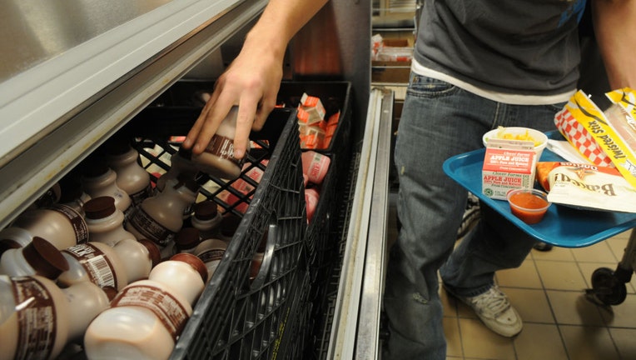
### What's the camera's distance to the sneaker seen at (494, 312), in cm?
137.5 centimetres.

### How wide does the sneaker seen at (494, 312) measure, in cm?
10.4 centimetres.

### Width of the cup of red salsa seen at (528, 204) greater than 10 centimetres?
Nope.

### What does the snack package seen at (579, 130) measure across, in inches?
3.1 inches.

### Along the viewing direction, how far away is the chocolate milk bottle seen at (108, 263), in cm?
54.0 centimetres.

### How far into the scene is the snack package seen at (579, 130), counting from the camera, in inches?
32.5 inches.

